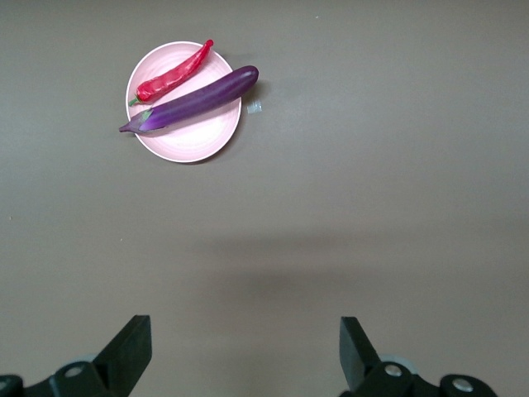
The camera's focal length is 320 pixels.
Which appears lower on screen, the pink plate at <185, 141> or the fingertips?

the fingertips

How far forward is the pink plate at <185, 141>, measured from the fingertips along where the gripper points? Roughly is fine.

41 cm

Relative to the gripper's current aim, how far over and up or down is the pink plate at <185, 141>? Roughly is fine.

13 cm to the left, then 13 cm up

